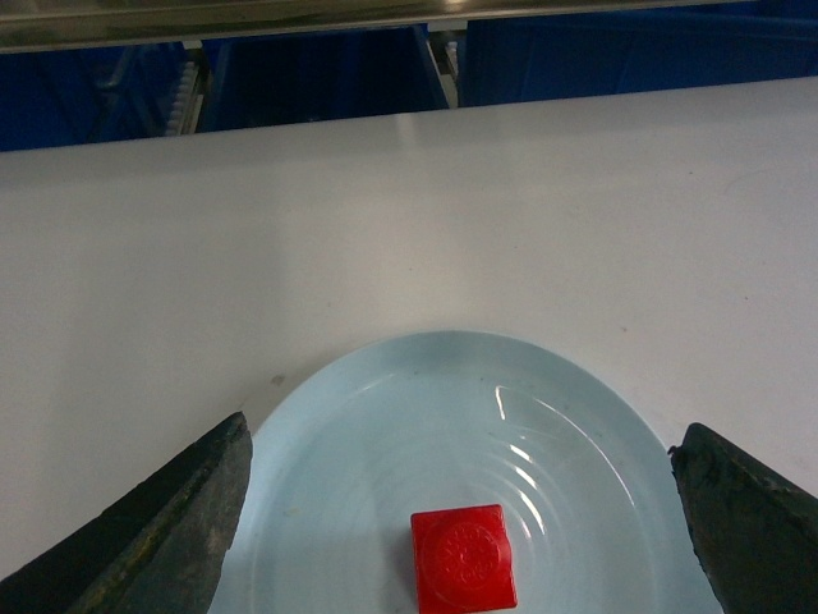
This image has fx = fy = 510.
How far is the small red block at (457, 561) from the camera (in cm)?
15.5
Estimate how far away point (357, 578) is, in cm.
19.2
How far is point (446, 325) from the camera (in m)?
0.252
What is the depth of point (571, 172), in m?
0.315
